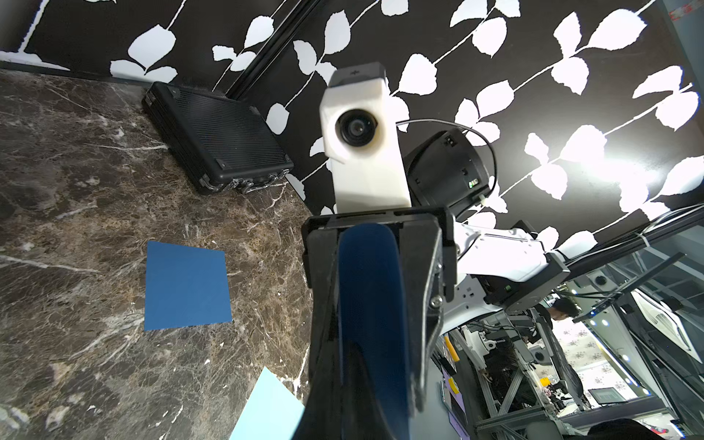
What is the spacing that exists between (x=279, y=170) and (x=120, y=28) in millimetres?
364

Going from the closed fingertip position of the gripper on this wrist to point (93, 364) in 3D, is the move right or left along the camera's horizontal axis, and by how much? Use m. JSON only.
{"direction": "left", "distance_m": 0.257}

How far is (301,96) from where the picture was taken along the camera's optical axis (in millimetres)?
772

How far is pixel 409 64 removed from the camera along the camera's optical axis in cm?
67.9

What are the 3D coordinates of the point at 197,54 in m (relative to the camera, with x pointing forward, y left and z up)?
(0.575, 0.346, 0.348)

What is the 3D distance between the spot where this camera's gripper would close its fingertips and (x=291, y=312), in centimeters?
44.4

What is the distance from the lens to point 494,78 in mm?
644

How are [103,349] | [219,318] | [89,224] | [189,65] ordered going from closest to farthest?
[103,349] < [89,224] < [219,318] < [189,65]

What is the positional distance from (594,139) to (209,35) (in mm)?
971

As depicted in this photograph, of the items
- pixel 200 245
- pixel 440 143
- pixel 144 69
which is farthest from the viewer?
pixel 144 69

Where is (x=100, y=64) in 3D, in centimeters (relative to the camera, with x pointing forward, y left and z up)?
(44.3, 44.2, 25.1)

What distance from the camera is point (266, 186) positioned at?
0.64m

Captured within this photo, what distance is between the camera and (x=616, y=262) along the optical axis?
0.69m

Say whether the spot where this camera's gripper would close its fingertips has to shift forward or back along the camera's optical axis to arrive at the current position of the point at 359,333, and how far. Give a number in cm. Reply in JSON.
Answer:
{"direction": "back", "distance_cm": 1.9}

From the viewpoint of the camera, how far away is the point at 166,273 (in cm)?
35.2

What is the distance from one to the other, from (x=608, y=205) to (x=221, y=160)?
97.3cm

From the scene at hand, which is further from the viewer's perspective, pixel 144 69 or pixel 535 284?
pixel 144 69

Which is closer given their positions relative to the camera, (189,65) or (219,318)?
(219,318)

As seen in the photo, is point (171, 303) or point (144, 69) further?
point (144, 69)

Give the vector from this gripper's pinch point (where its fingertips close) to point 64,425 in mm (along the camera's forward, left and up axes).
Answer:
(124, 250, -126)

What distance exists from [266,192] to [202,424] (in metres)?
0.46

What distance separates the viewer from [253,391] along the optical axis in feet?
1.19

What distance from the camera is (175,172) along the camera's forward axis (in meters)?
0.45

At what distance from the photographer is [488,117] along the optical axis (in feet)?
2.21

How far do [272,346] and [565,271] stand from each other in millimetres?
448

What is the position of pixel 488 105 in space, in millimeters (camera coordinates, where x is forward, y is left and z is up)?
(666, -386, 274)

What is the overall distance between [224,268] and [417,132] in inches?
23.87
